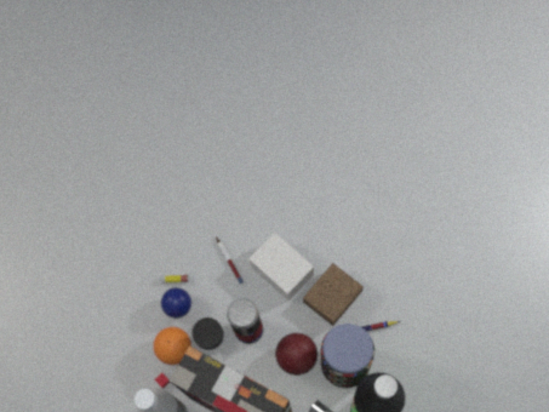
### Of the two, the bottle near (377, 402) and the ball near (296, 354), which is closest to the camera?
The bottle.

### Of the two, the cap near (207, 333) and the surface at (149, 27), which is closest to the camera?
The cap near (207, 333).

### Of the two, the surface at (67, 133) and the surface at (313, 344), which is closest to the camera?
The surface at (313, 344).

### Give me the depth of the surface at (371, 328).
Roughly 1.40 m.

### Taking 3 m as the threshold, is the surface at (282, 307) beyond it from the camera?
No.

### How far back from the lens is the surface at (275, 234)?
Roughly 1.43 m.

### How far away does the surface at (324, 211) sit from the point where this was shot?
Roughly 1.50 m.

